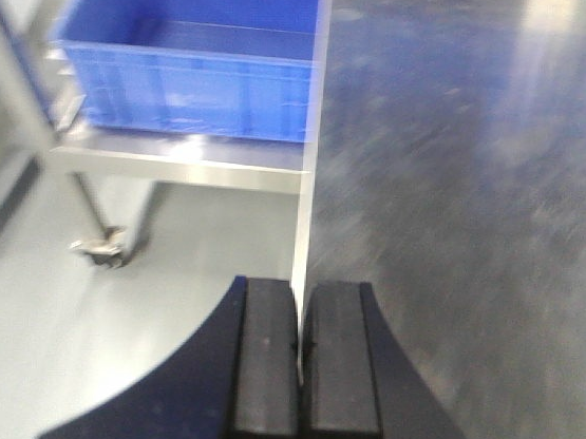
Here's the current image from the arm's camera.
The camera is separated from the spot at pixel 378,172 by 307 mm.
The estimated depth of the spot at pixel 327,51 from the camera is 376 mm.
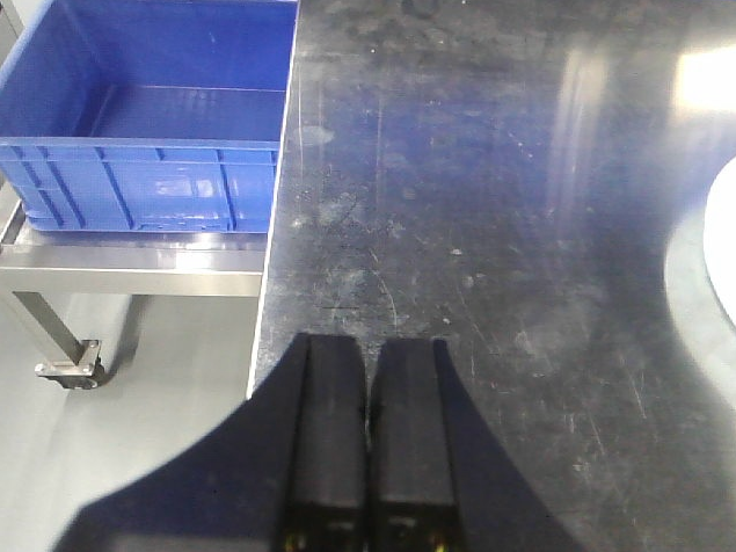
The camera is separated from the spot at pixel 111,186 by 682 mm.
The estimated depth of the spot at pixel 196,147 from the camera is 637 mm.
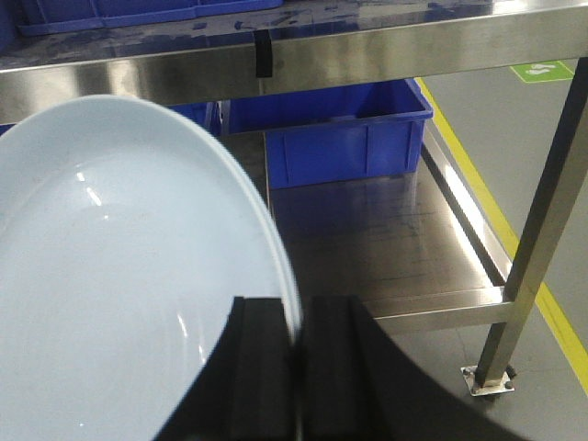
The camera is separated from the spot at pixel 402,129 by 1031 mm.
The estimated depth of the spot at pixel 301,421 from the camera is 83 mm.
